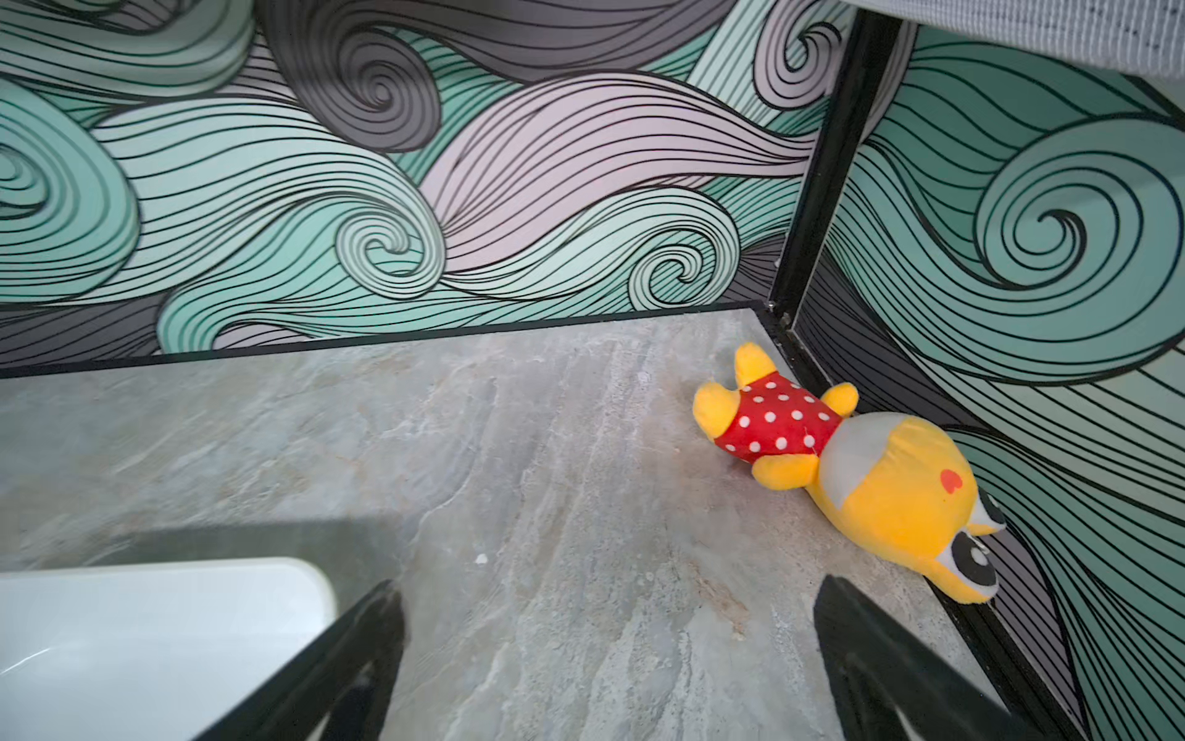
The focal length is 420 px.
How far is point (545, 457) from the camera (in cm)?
37.0
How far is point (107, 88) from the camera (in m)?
0.358
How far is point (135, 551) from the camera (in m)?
0.297
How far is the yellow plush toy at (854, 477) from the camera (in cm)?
28.8
